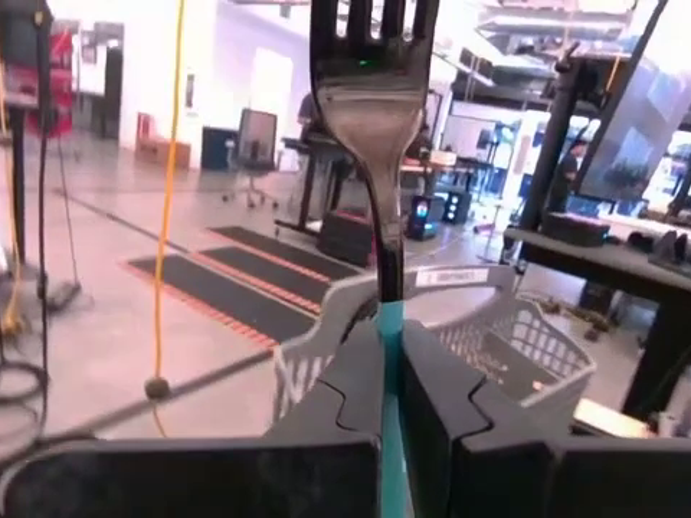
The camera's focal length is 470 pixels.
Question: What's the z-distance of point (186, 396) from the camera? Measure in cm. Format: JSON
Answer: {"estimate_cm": 188.6}

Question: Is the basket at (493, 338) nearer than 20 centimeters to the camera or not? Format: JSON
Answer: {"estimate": false}

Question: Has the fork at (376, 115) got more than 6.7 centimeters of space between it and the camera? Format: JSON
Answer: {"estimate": true}

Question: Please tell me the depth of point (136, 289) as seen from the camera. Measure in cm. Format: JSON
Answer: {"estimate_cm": 275.5}

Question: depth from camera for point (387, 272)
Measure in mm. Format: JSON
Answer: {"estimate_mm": 97}

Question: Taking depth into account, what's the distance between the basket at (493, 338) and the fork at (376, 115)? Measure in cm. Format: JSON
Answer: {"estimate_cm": 38.7}

